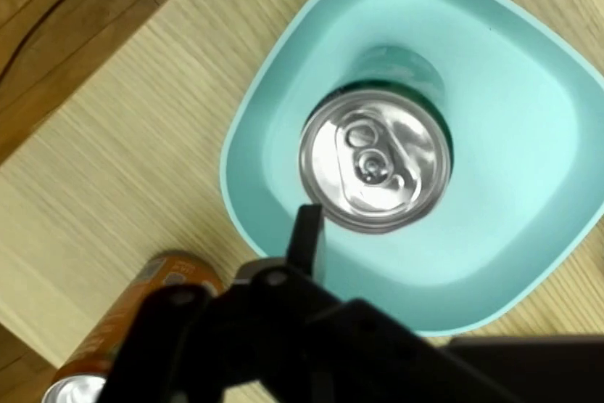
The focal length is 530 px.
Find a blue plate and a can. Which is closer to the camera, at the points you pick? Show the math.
Blue plate: pixel (445, 271), depth ≈ 32.9 cm
Can: pixel (374, 145), depth ≈ 17.8 cm
Compare the depths: 17.8 < 32.9
Answer: can
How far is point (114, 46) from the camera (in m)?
1.040
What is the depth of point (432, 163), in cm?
17.9
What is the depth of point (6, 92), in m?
1.093
